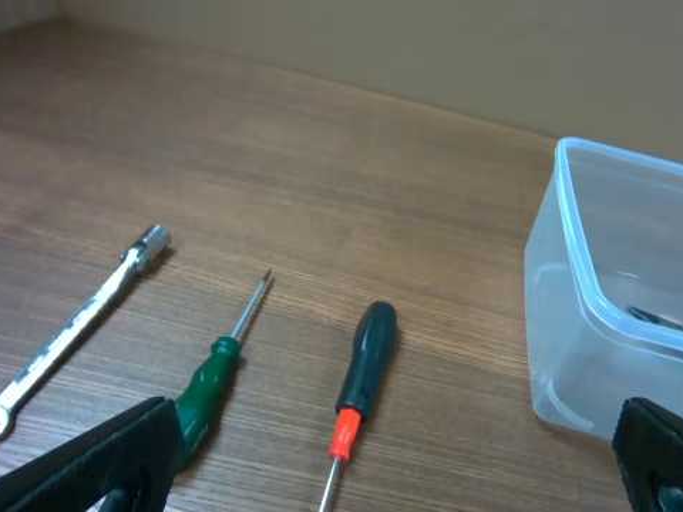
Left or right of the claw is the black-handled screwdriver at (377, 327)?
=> left
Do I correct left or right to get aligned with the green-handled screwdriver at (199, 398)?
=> left
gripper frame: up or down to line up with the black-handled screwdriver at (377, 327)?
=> down
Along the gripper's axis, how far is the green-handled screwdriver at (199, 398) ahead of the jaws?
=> 10 cm
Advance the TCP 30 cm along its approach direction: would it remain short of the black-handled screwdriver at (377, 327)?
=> nope
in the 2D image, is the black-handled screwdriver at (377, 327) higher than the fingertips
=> yep
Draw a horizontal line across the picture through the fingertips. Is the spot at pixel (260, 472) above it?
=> nope
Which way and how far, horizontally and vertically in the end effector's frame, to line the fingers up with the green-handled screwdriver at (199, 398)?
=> 10 cm to the left; 9 cm down
